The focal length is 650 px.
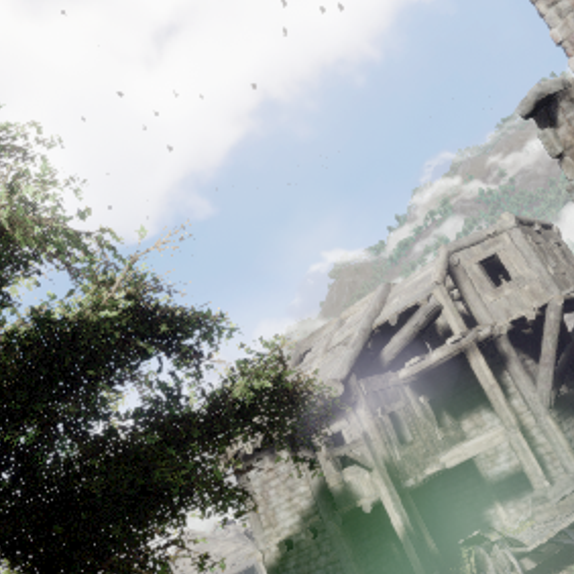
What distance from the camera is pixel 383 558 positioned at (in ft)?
58.4

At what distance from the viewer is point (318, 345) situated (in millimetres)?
22410

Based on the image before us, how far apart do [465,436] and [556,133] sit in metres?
12.9

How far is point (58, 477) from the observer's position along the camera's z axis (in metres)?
7.15

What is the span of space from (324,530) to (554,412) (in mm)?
7699

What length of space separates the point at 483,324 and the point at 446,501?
5905mm

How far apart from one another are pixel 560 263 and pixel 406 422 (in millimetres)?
7633

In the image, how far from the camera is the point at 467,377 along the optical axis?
2007 cm

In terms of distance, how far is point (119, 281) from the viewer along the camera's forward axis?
298 inches

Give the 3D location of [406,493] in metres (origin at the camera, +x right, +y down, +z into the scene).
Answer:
(3.11, 5.29, 16.21)

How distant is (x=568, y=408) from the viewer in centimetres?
2011

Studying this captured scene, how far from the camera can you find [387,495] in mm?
15075

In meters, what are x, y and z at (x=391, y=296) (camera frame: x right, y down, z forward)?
(3.51, 0.34, 20.85)

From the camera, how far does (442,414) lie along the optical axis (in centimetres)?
1989

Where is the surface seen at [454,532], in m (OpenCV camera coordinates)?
(5.48, 7.90, 20.24)

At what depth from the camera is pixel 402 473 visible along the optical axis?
16.6 metres
